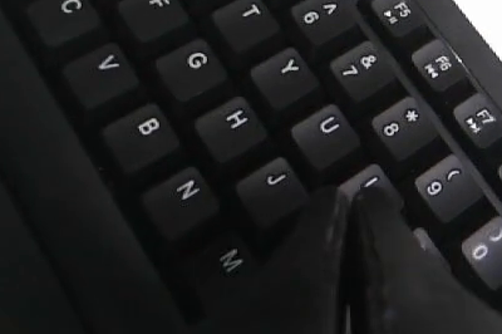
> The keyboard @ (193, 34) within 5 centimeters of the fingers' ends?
No.
